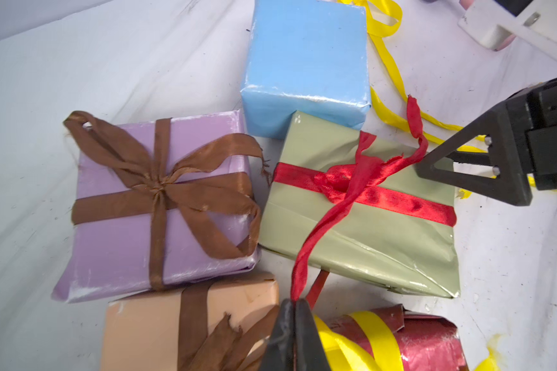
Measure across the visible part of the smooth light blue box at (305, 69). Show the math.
Real size ≈ 12.5 cm
Edge pixels: (246, 69), (367, 69)
Size in pixels = 367 - 246 = 121 px
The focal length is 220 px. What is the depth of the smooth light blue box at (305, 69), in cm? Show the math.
Distance from the camera = focal length * real size / size in pixels = 220 * 12.5 / 121 = 22.7 cm
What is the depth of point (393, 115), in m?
0.294
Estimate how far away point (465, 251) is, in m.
0.257
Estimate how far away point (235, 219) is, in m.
0.172
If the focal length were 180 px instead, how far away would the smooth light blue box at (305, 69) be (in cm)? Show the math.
Distance from the camera = focal length * real size / size in pixels = 180 * 12.5 / 121 = 18.6 cm
